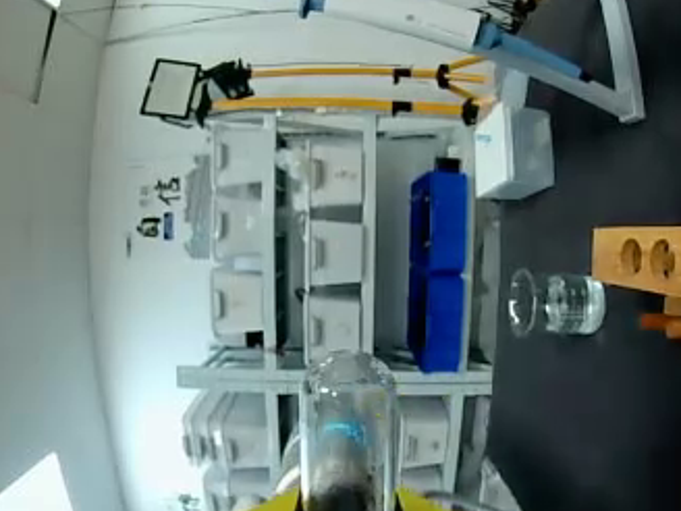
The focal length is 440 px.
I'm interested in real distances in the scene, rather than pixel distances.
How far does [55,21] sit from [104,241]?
1413 millimetres

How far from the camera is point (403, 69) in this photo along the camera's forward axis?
186.3 centimetres

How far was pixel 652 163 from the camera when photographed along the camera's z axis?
289mm

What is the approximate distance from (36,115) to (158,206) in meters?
0.933

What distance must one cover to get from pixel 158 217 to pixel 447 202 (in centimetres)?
162.3

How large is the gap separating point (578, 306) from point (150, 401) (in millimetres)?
2645

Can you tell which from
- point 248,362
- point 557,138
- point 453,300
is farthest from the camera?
point 248,362

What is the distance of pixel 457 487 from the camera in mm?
2097

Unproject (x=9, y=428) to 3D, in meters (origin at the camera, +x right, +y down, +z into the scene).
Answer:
(-1.643, 0.755, 1.568)

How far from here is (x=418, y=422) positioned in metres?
1.837

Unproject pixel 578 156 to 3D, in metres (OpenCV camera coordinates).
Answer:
(0.256, -0.118, 0.423)

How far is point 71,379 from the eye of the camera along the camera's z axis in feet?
7.120

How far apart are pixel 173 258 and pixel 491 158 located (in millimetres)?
2194

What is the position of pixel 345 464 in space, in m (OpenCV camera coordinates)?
(0.002, 0.072, 0.140)

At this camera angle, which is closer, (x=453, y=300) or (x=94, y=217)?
(x=453, y=300)

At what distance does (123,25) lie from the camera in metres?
2.397

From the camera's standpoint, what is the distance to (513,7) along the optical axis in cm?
218.4

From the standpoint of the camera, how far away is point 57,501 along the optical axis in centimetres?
175.3

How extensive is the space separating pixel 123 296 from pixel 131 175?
0.727 meters

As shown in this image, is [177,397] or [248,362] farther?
[177,397]

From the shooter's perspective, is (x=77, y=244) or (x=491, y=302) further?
(x=77, y=244)

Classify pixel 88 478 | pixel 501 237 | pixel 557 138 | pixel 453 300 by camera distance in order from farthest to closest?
1. pixel 88 478
2. pixel 453 300
3. pixel 501 237
4. pixel 557 138

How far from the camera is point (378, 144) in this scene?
2339 millimetres
